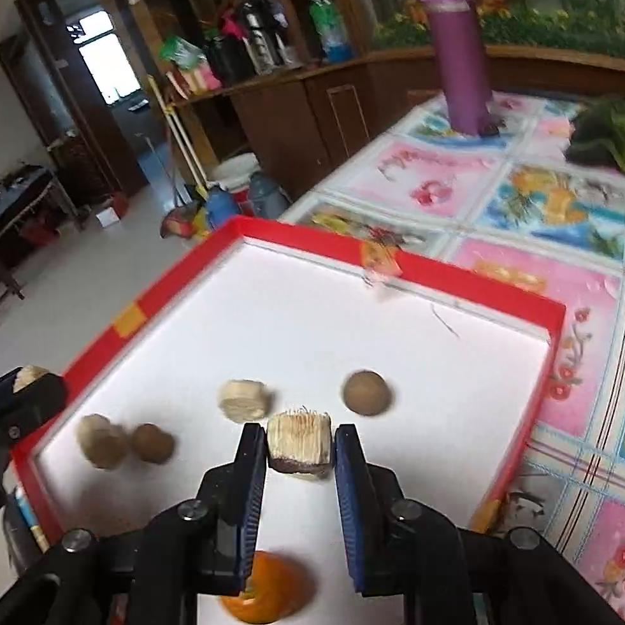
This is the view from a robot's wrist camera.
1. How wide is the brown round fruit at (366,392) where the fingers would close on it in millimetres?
23
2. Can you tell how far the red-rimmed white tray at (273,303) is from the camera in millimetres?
260
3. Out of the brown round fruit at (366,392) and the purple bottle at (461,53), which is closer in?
brown round fruit
